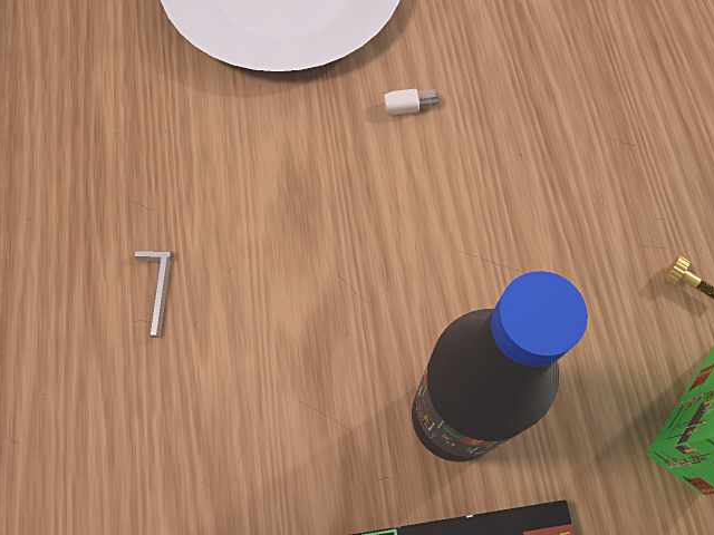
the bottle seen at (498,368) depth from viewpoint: 0.263 m.
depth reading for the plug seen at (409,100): 0.518 m.
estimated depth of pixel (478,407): 0.296 m.
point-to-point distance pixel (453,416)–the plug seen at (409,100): 0.282 m.
